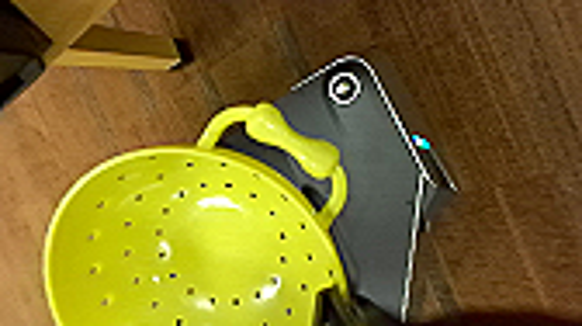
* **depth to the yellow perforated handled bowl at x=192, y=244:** 15 centimetres
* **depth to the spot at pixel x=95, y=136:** 143 centimetres
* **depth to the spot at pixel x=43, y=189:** 182 centimetres
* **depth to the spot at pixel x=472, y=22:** 69 centimetres
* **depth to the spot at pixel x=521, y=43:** 66 centimetres
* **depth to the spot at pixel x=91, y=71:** 132 centimetres
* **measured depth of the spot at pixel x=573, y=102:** 64 centimetres
